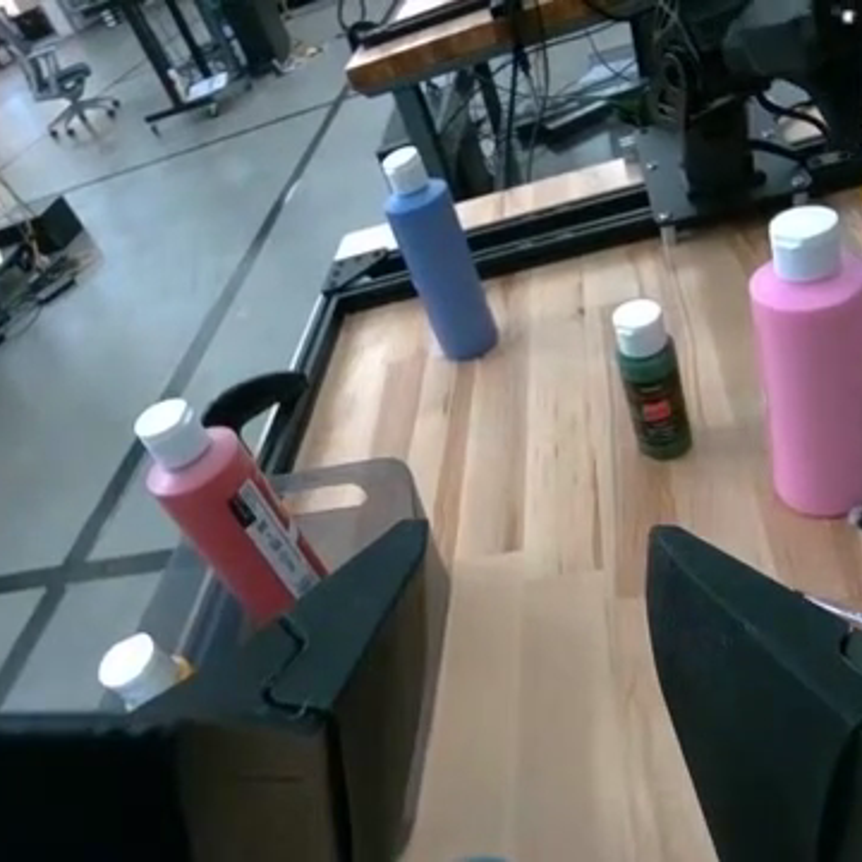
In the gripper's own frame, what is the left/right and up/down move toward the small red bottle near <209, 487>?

14.0 cm to the left / 9.8 cm down

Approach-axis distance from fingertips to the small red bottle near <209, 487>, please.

approx. 25.4 cm

